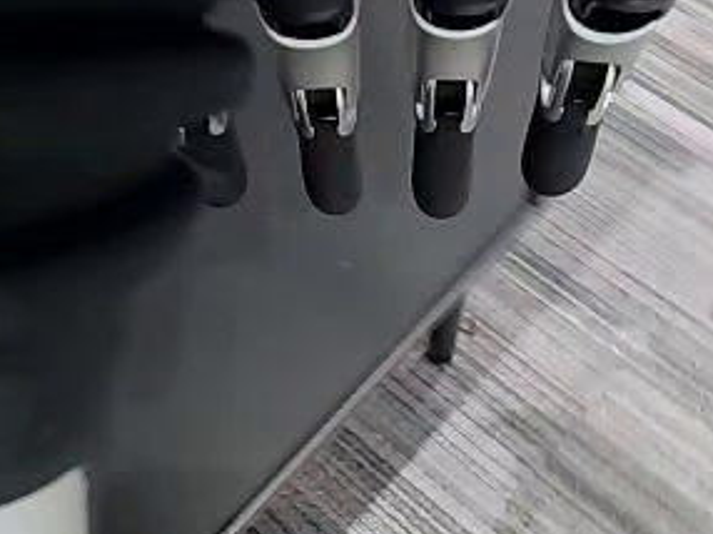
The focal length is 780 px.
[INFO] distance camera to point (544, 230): 746 mm.
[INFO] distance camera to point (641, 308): 699 mm.
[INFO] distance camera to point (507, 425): 657 mm.
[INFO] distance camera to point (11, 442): 63 mm.
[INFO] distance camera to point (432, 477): 640 mm.
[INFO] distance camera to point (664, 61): 823 mm.
